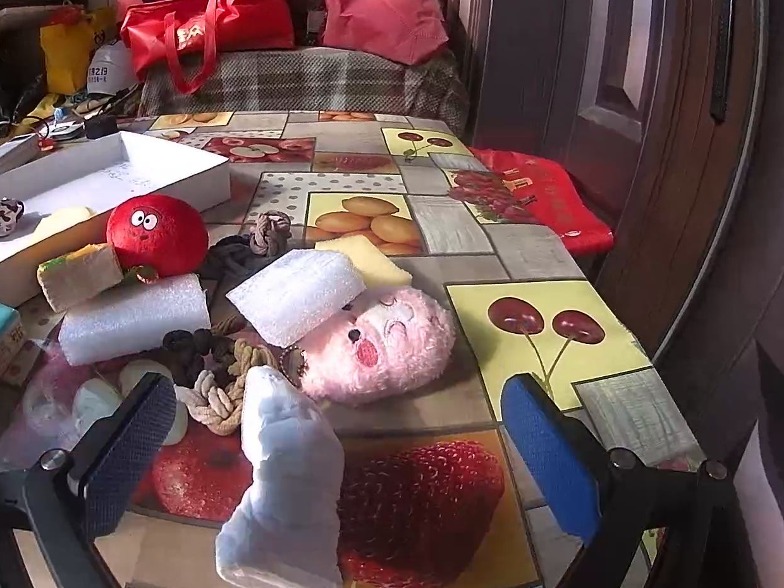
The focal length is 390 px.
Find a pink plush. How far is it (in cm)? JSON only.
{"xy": [390, 346], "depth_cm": 16.5}
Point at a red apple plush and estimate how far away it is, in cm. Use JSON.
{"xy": [158, 231], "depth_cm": 21.2}
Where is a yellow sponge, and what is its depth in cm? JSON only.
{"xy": [379, 271], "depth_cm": 22.6}
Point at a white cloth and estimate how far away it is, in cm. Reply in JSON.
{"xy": [277, 542], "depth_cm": 9.3}
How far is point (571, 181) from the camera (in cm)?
65.0
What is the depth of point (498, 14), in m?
0.628
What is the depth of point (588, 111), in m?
0.584
